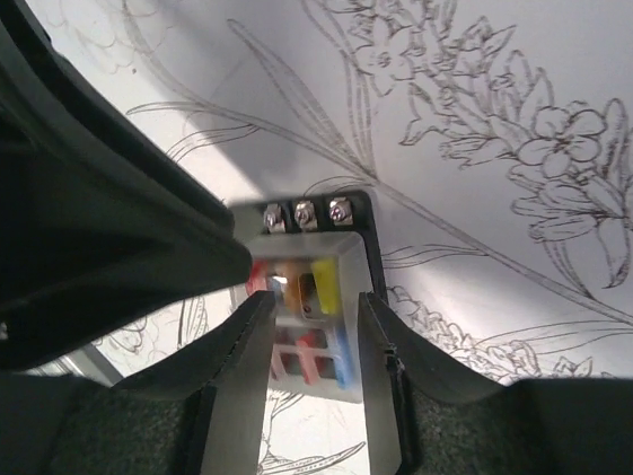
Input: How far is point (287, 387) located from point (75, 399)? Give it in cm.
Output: 14.8 cm
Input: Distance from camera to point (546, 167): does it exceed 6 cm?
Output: Yes
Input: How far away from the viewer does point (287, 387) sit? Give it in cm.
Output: 17.6 cm
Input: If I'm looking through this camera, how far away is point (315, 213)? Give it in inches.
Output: 6.9 in
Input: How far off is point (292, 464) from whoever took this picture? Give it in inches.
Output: 9.2 in
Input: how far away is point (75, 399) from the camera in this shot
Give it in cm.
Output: 3.5 cm
